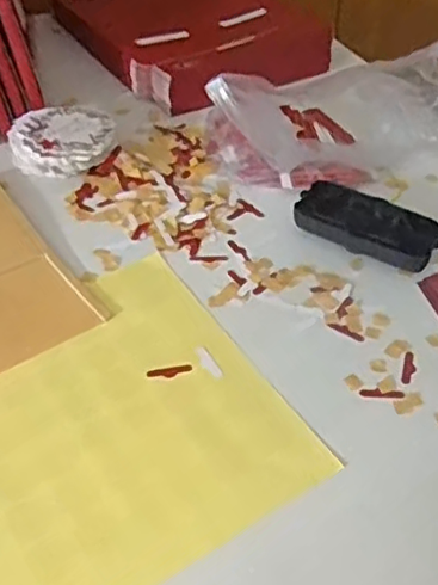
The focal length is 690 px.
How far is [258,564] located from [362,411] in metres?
0.118

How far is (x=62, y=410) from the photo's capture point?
0.428 metres

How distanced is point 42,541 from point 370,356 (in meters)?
0.236

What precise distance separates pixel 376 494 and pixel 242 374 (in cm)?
11.6

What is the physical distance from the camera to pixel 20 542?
370mm

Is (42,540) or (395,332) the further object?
(395,332)

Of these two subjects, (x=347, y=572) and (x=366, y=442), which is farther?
(x=366, y=442)

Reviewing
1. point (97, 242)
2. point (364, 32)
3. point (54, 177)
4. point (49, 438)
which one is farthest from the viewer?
point (364, 32)

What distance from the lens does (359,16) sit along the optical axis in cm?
105.3

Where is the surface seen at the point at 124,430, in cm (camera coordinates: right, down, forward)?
(-5.7, 8.3, 42.0)

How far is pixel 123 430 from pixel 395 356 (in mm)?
188

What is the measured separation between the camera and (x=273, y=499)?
39.1cm

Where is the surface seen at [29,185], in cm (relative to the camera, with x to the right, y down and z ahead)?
(-15.7, -8.8, 59.2)

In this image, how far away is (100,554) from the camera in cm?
36.8

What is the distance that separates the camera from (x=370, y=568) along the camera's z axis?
36.8 centimetres

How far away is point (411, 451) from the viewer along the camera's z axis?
0.408 m

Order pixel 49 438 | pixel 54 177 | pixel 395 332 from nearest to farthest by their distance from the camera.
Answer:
pixel 49 438 < pixel 395 332 < pixel 54 177

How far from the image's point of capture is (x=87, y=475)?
398 mm

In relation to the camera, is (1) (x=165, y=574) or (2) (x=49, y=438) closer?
(1) (x=165, y=574)

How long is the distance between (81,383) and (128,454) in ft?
0.203

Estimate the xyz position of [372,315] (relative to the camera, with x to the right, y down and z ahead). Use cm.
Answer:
(11.0, 1.7, 49.1)

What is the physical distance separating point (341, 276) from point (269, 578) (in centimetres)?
23.4

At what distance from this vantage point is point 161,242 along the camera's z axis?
21.24 inches
